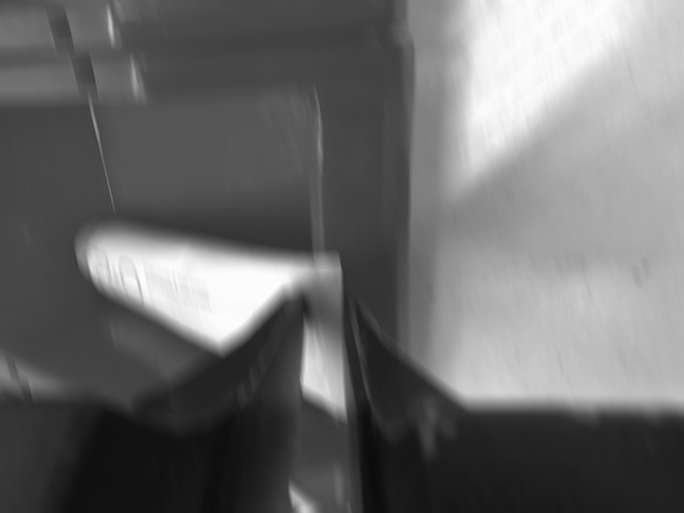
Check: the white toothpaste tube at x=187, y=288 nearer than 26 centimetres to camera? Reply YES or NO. YES.
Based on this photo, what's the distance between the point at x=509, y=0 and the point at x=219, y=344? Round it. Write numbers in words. Fourteen centimetres.
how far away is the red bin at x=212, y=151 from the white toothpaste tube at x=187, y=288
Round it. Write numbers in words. Six centimetres.
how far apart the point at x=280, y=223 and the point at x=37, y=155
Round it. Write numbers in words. Eleven centimetres.
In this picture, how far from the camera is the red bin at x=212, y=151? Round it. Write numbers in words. Twenty centimetres.
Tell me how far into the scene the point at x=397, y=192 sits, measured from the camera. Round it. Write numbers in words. Thirteen centimetres.
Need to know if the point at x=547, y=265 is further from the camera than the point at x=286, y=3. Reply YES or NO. YES.
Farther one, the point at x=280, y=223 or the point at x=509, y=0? The point at x=280, y=223.
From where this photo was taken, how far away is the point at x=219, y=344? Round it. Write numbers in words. Eighteen centimetres.
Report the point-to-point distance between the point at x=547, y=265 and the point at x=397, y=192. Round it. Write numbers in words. Six centimetres.
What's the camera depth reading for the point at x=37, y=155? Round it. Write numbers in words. Twenty-one centimetres.
